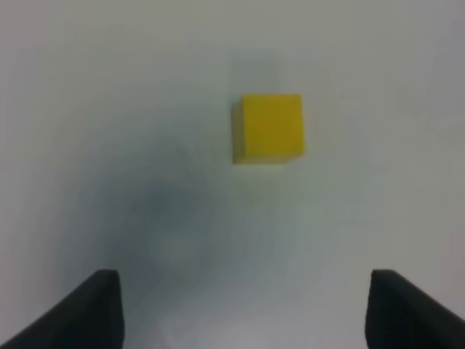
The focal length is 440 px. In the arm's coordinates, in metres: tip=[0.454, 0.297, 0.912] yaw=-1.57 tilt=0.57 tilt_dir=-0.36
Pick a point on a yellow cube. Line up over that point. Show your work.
Yellow cube: at (269, 136)
Where the gripper would land: (184, 255)
Gap right in the picture: about 0.048 m
Gap up in the picture: about 0.073 m
Picture right, in the arm's axes = (cos(yaw), sin(yaw)) = (cos(-1.57), sin(-1.57)) = (0.001, -1.000)
Picture up, in the arm's axes = (-sin(yaw), cos(yaw)) = (1.000, 0.001)
Move = gap right * picture right + gap up * picture up = 0.048 * (0.001, -1.000) + 0.073 * (1.000, 0.001) = (0.073, -0.048) m
Goal = tip + move = (0.454, 0.297) + (0.073, -0.048) = (0.527, 0.249) m
Length of the move = sqrt(0.073^2 + (-0.048)^2) = 0.087 m
Lined up before the move (within 0.02 m)? 0.087 >= 0.02, so no
